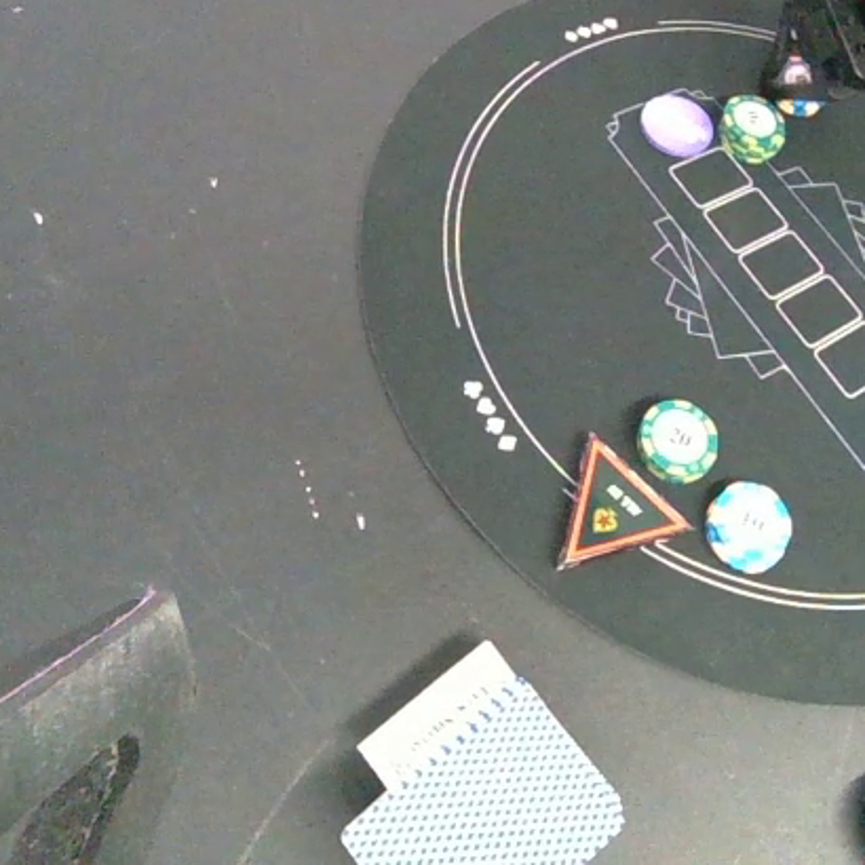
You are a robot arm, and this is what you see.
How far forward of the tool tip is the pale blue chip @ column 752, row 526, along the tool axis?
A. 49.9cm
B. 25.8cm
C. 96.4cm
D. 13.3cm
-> B
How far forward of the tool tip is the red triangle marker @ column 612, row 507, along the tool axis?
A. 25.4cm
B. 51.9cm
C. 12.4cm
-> A
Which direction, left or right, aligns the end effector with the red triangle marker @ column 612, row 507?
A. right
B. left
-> A
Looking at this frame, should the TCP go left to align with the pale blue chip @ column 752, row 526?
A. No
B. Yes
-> A
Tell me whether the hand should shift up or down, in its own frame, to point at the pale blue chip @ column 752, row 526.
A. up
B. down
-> B
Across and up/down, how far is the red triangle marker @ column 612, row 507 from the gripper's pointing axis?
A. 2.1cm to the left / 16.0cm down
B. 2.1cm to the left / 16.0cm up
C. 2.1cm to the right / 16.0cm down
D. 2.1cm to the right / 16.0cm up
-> C
